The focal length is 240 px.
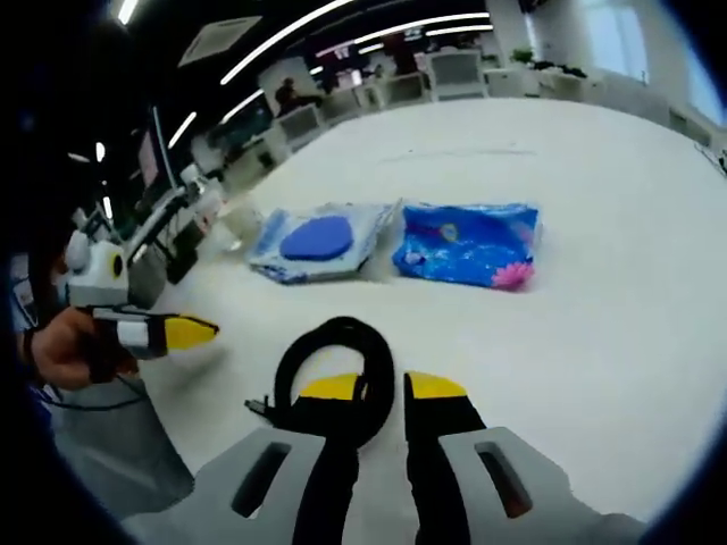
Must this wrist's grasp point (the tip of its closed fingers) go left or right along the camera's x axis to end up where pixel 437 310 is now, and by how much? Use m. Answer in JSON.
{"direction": "right", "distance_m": 0.038}

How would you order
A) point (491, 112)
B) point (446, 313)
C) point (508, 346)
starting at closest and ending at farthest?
point (508, 346) < point (446, 313) < point (491, 112)

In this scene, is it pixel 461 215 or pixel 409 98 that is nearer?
pixel 461 215

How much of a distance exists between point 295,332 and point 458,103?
2.852ft

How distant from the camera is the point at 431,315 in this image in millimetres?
180

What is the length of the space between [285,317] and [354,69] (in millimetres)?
3752

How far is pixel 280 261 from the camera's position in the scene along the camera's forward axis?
0.289m

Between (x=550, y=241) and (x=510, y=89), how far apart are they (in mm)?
3025

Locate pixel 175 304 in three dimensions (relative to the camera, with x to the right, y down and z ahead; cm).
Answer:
(-38.6, 7.4, 34.4)

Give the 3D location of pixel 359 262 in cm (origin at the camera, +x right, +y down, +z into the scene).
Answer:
(-1.4, -0.4, 22.3)

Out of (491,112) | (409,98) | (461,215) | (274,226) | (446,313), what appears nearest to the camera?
(446,313)

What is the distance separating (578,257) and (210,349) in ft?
1.330

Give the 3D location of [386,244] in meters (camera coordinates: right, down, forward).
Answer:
(0.013, -0.024, 0.255)

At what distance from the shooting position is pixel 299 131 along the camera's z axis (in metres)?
2.086

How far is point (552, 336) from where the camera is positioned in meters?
0.130

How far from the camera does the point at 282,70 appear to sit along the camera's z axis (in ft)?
8.754

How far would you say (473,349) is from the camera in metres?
0.149

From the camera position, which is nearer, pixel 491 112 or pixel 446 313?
pixel 446 313

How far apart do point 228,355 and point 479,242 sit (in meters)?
0.280

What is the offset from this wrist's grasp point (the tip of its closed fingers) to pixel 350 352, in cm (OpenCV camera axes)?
(-3.0, 1.2, 5.2)

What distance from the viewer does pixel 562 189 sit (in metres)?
0.224

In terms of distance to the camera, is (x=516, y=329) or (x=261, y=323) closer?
(x=516, y=329)

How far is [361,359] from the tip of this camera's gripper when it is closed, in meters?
0.051

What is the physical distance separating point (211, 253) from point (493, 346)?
1.709 feet

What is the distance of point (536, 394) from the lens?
0.359 ft

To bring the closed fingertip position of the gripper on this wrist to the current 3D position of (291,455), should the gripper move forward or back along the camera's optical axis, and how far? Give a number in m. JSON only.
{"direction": "back", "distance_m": 0.085}

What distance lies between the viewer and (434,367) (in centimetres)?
15.0
